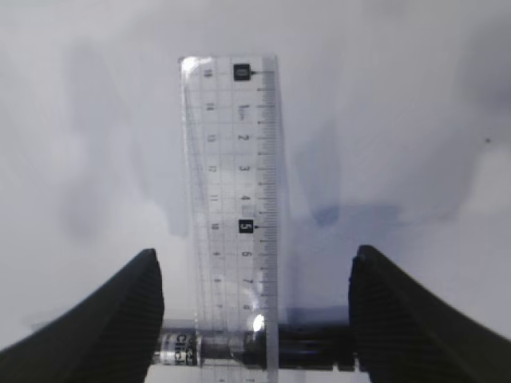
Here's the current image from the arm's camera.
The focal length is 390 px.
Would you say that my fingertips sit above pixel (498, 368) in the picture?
Yes.
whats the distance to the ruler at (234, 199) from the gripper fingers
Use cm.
Roughly 2.2 centimeters.
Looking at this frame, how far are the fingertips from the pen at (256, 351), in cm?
Roughly 4.7 centimeters.
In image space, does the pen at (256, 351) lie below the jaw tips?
Yes.
